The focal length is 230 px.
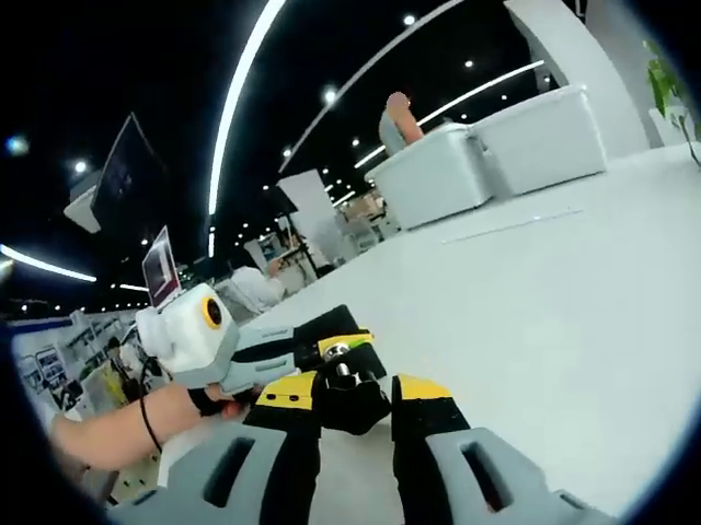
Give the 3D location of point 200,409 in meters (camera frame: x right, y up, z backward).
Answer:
(-0.147, -0.135, -0.144)

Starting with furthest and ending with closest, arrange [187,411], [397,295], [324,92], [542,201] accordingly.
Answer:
[324,92], [542,201], [397,295], [187,411]

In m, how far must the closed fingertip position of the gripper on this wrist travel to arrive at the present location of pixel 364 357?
0.020

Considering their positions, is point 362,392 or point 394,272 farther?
point 394,272

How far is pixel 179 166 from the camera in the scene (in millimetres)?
2341

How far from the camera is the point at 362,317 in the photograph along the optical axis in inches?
11.57

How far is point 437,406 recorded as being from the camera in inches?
2.72

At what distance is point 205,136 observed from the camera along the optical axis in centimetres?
220.3

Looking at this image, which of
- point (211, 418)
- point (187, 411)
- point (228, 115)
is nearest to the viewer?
point (187, 411)

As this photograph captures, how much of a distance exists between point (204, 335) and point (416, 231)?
75.8cm

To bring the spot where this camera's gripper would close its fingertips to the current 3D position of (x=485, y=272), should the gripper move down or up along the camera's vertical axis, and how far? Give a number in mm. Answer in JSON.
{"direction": "up", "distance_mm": 45}

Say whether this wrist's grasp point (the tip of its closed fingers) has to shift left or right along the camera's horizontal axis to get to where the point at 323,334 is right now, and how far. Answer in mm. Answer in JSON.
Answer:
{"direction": "left", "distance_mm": 42}

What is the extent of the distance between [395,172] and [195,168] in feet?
11.170

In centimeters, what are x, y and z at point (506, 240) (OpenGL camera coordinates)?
(22.3, 3.6, -30.0)

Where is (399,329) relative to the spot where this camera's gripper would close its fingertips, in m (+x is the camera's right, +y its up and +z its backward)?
(0.028, -0.010, -0.093)

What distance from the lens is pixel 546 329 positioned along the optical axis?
4.42 inches

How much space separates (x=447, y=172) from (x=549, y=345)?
67.2 centimetres

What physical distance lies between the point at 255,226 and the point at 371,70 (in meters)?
3.989

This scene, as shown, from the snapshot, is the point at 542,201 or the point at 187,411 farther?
the point at 542,201

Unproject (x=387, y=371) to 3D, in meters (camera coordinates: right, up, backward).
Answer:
(0.021, -0.083, -0.164)

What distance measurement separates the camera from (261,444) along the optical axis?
48 mm

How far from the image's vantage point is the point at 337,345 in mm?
169

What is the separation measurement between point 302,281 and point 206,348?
1.917 m

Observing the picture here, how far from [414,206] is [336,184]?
14.092ft

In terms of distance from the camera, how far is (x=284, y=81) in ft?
7.088

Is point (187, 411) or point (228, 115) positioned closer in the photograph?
point (187, 411)

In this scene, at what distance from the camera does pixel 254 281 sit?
1467 mm
